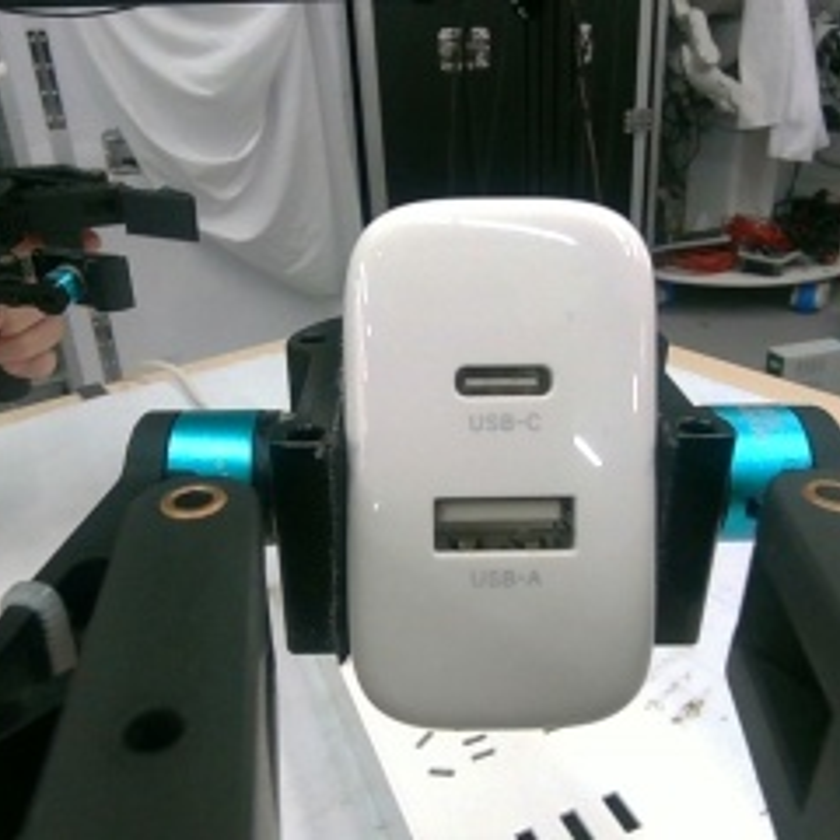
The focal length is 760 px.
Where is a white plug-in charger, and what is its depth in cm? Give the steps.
Pixel: (498, 306)
Opposite edges: (500, 201), (500, 726)
Span in pixels = 726 - 201 = 525 px
Actual span: about 6.2 cm
Distance = focal length * actual span / span in pixels = 760 * 6.2 / 525 = 9.0 cm
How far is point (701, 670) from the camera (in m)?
0.300
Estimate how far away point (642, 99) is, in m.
2.263
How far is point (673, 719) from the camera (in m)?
0.279
